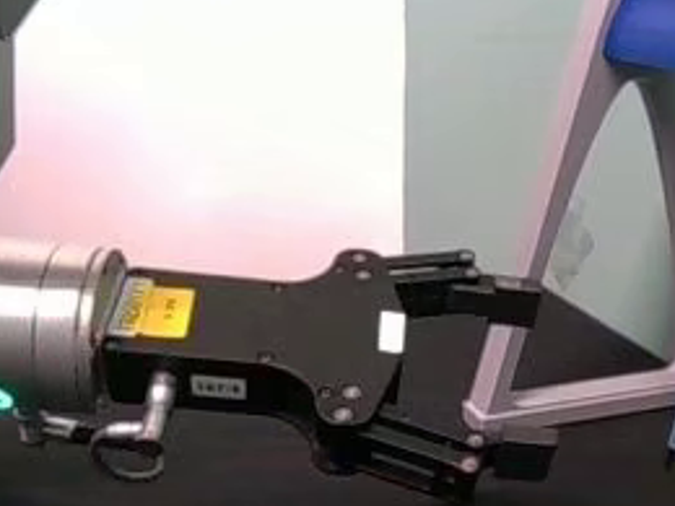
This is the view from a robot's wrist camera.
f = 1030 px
**distance camera the spot at pixel (647,323)**
Depth: 687 millimetres.

**How far from the camera would you say the spot at pixel (375,169) is?**
About 1120 millimetres.

**So how far away from us is the spot at pixel (546,255) in this picture?**
Close to 537 millimetres.

**Which is the far one, the spot at pixel (185,494) or the spot at pixel (198,92)?**
Farther: the spot at pixel (198,92)

**Report the depth value at the spot at pixel (170,14).**
Depth: 1029 millimetres.

**Tell me the distance from the viewpoint to the spot at pixel (491,146).**
Looks like 908 millimetres.

**Estimate how far the spot at pixel (546,255) lies from the spot at pixel (170,14) in the physical scene.**
Somewhere around 601 millimetres.

**Tell me the distance between the spot at pixel (198,92) and the spot at pixel (647,323).**
It's about 545 millimetres.

